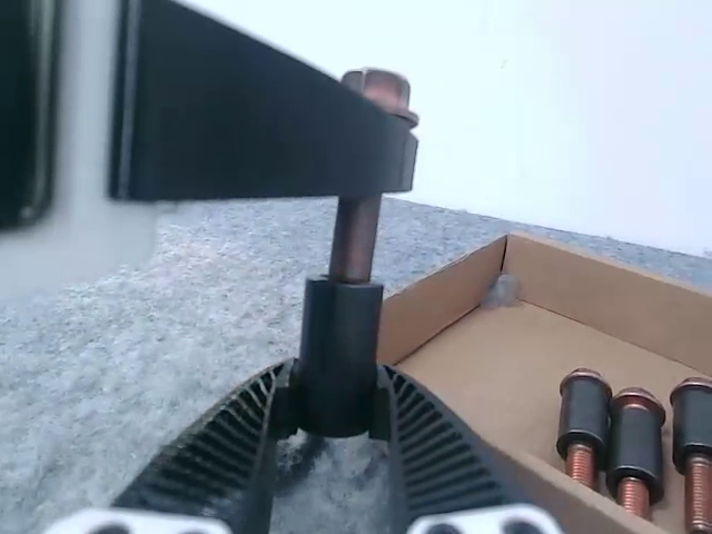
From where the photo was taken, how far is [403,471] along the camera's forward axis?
89 mm

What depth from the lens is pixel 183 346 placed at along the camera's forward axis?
289 mm

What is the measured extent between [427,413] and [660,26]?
375mm

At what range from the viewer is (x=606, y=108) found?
1.286 feet

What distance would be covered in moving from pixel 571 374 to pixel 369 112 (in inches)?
7.00

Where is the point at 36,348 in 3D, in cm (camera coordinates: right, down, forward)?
(-18.1, 4.9, 29.0)

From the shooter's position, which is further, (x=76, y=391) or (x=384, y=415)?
(x=76, y=391)

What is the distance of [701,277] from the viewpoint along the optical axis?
1.203 feet

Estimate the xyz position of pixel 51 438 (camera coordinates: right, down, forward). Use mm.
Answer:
(-132, 77, 222)

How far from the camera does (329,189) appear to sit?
0.298 ft

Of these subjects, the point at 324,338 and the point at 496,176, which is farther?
the point at 496,176

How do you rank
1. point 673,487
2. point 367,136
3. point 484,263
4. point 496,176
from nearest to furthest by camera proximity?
point 367,136, point 673,487, point 484,263, point 496,176

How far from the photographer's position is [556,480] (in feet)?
0.488

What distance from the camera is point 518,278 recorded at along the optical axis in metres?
0.316

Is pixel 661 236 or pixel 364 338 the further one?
pixel 661 236

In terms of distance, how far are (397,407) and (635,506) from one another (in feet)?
0.392

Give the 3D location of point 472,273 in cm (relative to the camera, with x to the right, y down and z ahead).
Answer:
(7.2, 0.6, 30.0)

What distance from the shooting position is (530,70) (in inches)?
16.15

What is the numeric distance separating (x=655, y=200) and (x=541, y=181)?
0.088 metres

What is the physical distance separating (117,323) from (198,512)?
26.5 cm

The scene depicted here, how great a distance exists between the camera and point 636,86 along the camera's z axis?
1.231 feet

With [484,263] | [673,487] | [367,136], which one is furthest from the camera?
[484,263]

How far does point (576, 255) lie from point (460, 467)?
228 mm
